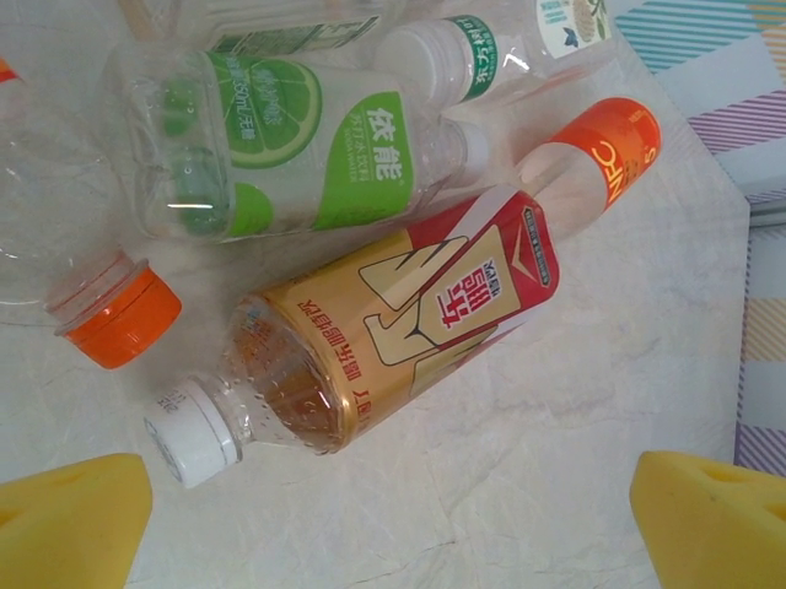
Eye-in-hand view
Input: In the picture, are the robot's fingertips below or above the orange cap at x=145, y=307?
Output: below
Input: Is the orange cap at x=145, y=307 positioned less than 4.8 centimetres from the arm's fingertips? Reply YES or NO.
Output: NO
